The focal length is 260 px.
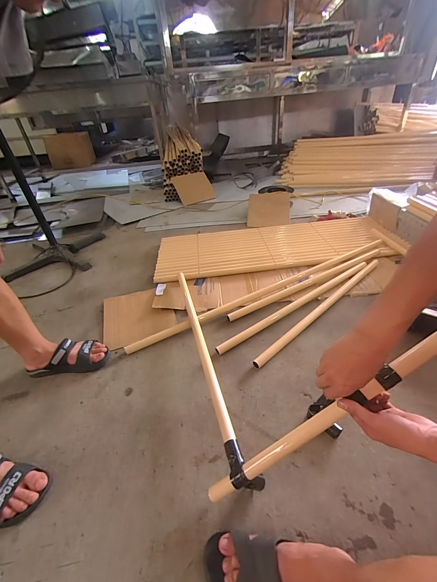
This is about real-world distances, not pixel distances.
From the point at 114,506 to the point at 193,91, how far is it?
2594 millimetres

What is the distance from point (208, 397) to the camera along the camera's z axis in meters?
0.72

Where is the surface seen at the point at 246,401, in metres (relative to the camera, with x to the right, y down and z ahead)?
(0.074, 0.296, 0.701)

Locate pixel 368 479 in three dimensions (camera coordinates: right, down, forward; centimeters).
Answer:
(31.0, 38.9, 54.3)

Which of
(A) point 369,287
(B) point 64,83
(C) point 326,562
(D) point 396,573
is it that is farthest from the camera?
(B) point 64,83

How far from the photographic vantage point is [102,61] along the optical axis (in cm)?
175.0

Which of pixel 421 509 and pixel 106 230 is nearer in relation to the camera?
pixel 421 509

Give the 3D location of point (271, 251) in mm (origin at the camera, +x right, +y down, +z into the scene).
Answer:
(259, -194, 1280)

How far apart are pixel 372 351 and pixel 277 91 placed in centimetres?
266.0

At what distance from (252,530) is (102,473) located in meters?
0.34

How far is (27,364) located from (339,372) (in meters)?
0.86

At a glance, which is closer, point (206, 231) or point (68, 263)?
point (68, 263)

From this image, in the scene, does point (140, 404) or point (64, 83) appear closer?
point (140, 404)

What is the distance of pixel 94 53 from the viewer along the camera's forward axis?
167.3 cm

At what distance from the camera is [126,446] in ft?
2.06

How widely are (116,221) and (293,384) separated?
155.4 centimetres

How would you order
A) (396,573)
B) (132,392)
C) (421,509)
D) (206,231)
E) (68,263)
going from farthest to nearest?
(206,231) → (68,263) → (132,392) → (421,509) → (396,573)

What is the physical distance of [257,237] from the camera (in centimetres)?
140.2

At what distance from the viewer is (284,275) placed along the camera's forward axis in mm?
1158

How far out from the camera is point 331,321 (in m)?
0.91

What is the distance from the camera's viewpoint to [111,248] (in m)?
1.47

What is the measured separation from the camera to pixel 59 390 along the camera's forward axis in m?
0.77

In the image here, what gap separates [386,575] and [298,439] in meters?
0.24
